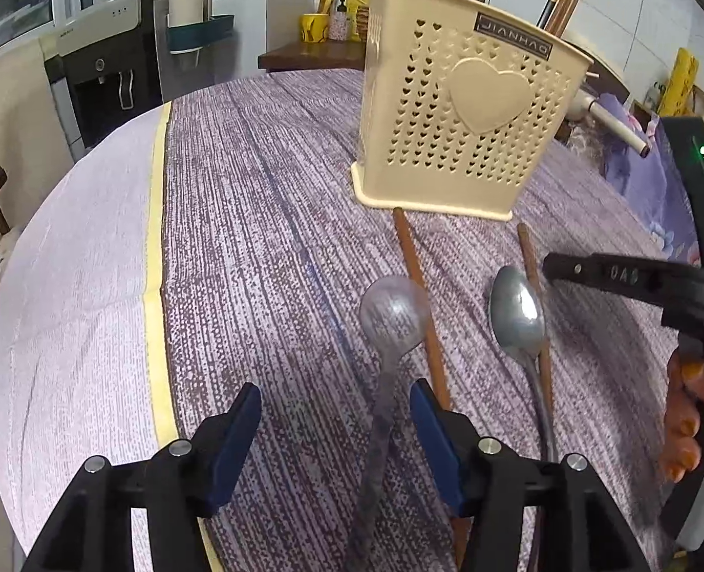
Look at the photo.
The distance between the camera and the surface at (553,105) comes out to 149 mm.
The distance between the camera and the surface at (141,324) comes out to 139 mm.
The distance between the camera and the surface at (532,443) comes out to 126 mm.
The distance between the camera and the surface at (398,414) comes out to 131 mm.
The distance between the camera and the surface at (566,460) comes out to 61 mm.
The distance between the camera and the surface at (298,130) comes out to 279 mm.
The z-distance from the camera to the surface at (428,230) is 211 mm.
